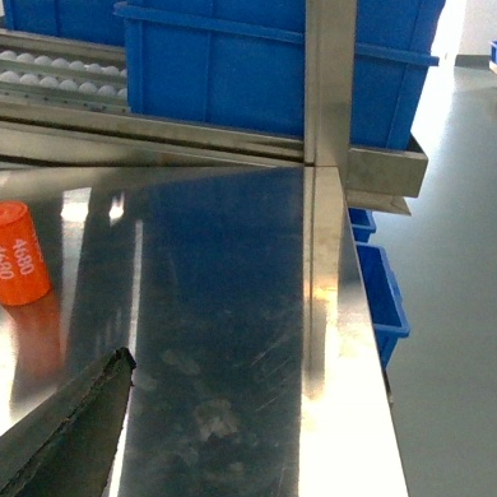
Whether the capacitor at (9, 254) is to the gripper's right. No
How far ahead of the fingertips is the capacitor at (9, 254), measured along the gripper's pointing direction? Estimated 294 mm.
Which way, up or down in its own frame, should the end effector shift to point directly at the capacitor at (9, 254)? It's down.
